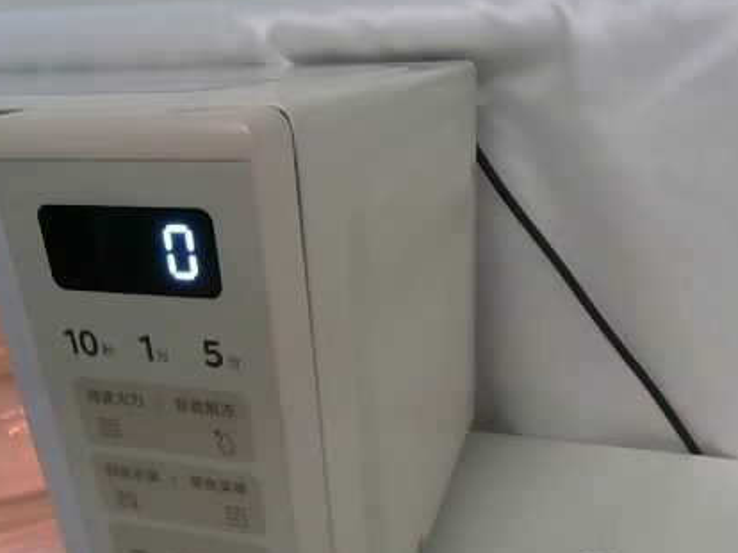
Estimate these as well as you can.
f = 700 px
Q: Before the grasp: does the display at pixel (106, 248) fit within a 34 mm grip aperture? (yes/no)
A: yes
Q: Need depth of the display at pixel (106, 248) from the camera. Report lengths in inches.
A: roughly 7.4 in
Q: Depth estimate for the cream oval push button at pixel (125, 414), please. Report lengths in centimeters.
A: roughly 21.0 cm
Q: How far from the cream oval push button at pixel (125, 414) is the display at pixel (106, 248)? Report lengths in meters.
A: roughly 0.052 m
